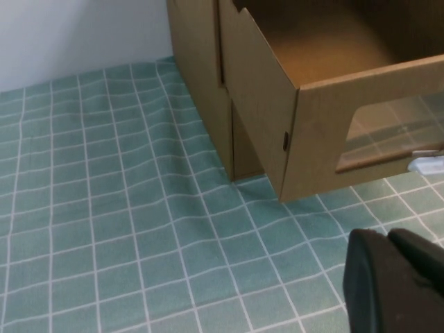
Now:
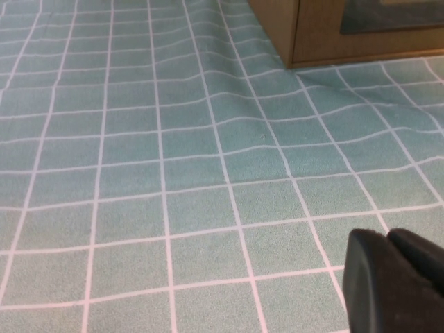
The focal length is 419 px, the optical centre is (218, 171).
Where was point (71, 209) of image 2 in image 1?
out of view
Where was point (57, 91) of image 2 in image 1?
[53, 230]
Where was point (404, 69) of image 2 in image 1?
hidden
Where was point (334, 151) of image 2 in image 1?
[268, 264]
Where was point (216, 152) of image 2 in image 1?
[183, 276]
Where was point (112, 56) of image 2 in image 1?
[91, 183]
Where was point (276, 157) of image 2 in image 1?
[227, 277]
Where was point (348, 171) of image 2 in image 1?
[279, 282]
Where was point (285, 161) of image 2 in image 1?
[234, 279]
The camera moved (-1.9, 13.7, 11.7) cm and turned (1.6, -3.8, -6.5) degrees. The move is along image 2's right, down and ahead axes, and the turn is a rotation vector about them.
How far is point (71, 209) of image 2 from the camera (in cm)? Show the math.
In image 1: out of view, so can't triangulate
Depth ≈ 28.5 cm
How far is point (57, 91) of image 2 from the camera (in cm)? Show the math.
In image 1: (53, 230)
Lens distortion: small
With the camera's turn undone = (53, 230) rotated by (-1.6, 3.8, 6.5) degrees = (78, 223)
Parallax in y = 223 − 91 = 132 px
Pixels from centre = 223 − 171 = 52 px
Depth = (focal length × move down − pixels from centre × move ahead) / parallax = (419 × 13.7 − 52 × 11.7) / 132 = (5740.3 − 608.4) / 132 = 5131.9 / 132 = 38.9 cm
